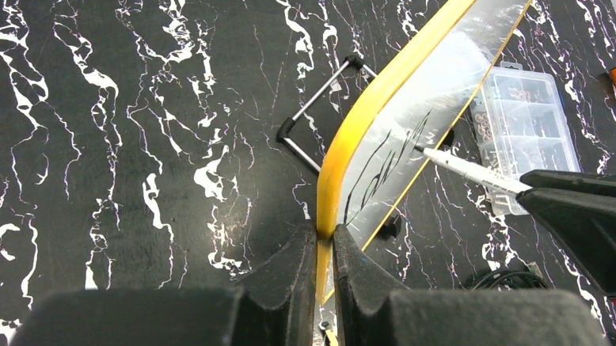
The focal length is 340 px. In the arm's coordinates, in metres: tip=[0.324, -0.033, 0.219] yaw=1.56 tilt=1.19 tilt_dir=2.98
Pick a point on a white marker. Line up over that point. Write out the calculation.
White marker: pixel (483, 176)
Spot straight below the gripper: (251, 259)
Offset right in the image ≈ 0.108 m
Offset up in the image ≈ 0.040 m
Image right, in the arm's axes = (cos(yaw), sin(yaw)) = (cos(1.56), sin(1.56)) = (0.011, 1.000)
Image up, in the arm's axes = (-sin(yaw), cos(yaw)) = (-1.000, 0.011)
Move = offset right × image right + offset up × image up = 0.108 × (0.011, 1.000) + 0.040 × (-1.000, 0.011) = (-0.039, 0.108) m
Goal = tip + move = (0.324, -0.033) + (-0.039, 0.108) = (0.285, 0.075) m
Length of the move = √((-0.039)² + 0.108²) = 0.115 m
Lined up before the move (within 0.02 m)? 0.115 ≥ 0.02, so no
